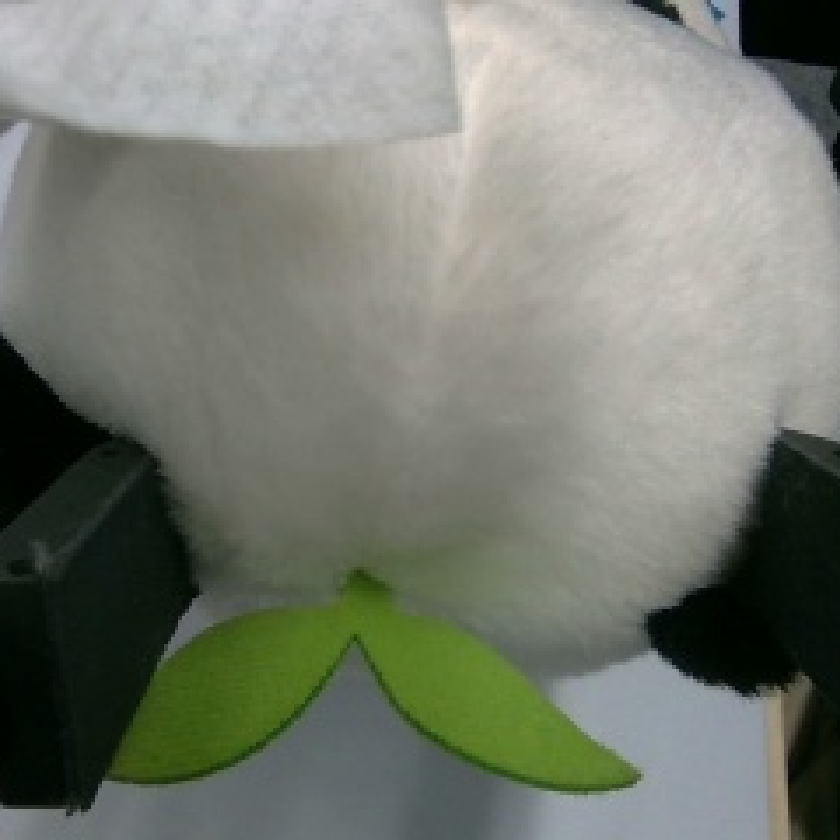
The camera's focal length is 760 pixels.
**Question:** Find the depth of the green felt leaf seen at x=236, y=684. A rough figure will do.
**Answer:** 3 in.

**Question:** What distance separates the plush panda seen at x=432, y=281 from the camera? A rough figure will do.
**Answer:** 3 in.

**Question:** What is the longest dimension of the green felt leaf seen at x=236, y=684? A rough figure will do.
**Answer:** 1 in.

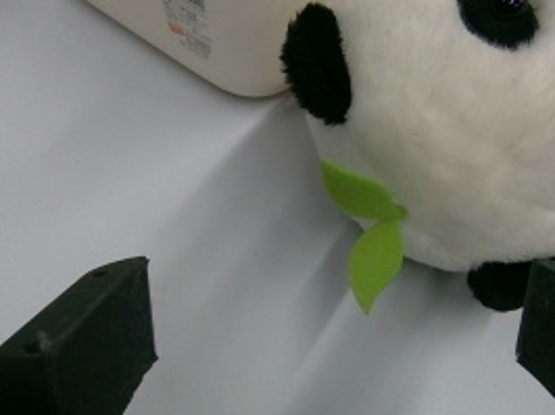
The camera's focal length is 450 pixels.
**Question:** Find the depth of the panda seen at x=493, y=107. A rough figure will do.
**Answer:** 5 in.

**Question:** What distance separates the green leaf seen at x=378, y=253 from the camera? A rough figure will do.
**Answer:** 6 in.

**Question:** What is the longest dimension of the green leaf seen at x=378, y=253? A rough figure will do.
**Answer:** 1 in.

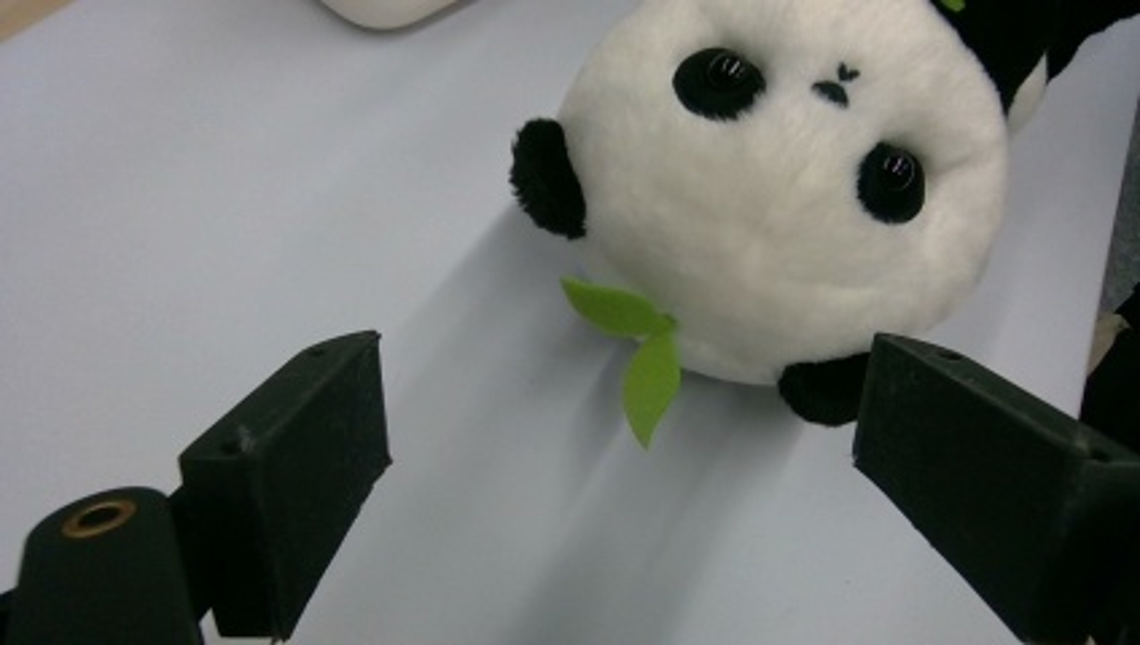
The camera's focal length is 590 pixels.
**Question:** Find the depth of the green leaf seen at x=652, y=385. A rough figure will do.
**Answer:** 7 in.

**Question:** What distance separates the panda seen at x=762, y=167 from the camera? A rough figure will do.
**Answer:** 6 in.

